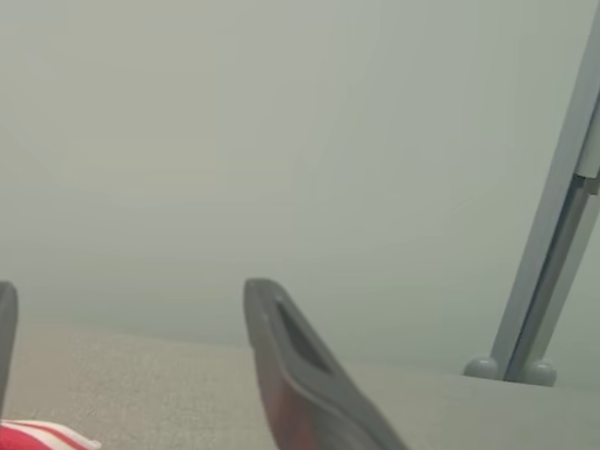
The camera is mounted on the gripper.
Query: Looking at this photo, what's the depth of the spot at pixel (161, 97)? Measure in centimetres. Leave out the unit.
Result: 66.8
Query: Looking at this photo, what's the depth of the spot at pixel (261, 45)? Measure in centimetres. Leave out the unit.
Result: 66.7
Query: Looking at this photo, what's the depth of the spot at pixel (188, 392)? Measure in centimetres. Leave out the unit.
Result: 40.7
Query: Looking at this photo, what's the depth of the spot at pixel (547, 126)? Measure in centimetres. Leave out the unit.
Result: 73.9
